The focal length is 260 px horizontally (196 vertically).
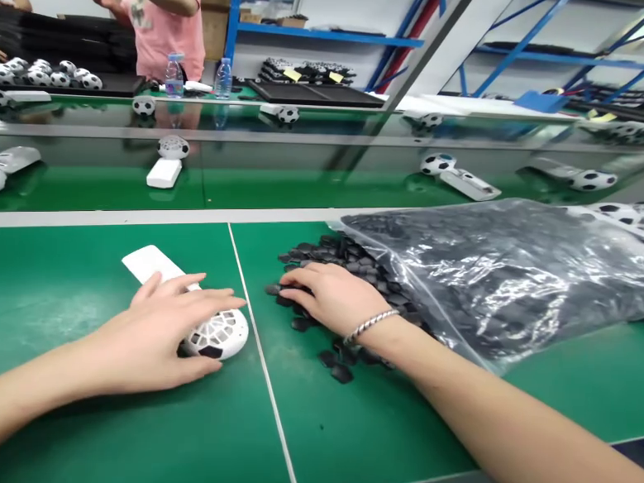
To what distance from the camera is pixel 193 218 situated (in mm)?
356

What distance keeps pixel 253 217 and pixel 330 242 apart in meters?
0.125

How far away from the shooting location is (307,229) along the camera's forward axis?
41.5 cm

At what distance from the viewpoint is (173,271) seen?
0.808 ft

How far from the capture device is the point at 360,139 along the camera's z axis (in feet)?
7.103

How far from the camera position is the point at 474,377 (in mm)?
252

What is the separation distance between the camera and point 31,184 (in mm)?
319

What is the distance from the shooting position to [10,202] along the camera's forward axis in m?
0.278

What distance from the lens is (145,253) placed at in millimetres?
251

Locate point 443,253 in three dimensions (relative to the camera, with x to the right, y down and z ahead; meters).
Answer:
(0.132, 0.016, 0.380)

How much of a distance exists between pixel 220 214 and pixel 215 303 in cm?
23.0

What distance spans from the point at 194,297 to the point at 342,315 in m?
0.133

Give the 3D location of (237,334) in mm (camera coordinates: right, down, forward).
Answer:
(-70, 106, 218)

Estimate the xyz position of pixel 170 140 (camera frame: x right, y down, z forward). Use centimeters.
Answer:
(-28.2, -26.4, 42.6)

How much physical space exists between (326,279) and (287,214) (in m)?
0.205

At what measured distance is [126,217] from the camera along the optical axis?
1.010ft
